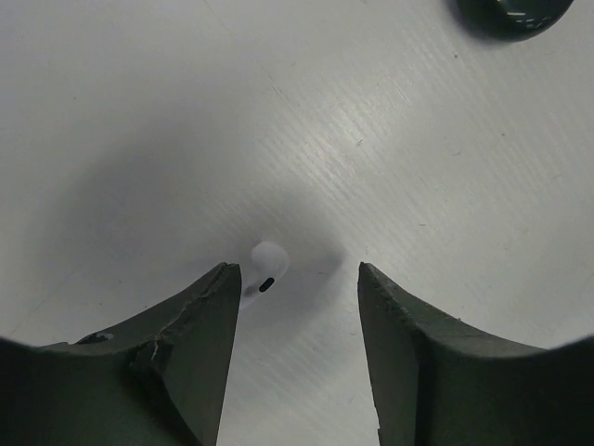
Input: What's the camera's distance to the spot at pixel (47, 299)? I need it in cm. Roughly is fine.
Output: 15 cm
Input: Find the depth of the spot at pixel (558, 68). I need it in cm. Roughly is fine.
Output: 16 cm
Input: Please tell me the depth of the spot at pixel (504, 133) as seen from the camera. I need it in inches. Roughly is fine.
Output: 6 in
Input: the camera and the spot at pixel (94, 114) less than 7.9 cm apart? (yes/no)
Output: no
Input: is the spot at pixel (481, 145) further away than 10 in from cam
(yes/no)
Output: no
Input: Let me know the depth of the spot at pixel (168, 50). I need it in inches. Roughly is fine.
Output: 5 in
